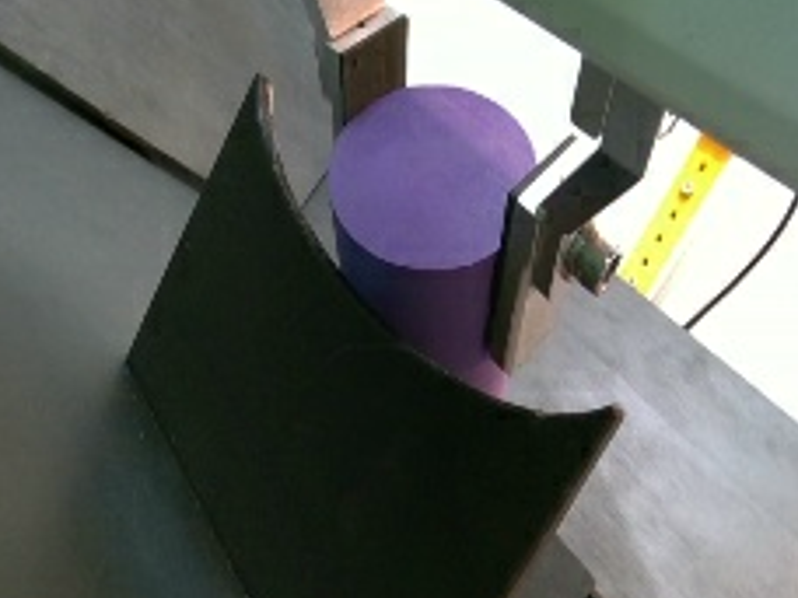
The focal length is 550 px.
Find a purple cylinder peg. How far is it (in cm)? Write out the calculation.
Position in the image: (421, 183)
Opposite edges: (337, 223), (497, 243)
Span in the image = √((497 - 337)² + (243 - 223)²) = 161 px
True span ≈ 3.5 cm
Depth = focal length × true span / span in the image = 550 × 3.5 / 161 = 12.0 cm
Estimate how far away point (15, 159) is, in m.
0.21
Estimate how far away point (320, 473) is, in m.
0.12
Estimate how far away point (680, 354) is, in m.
0.40
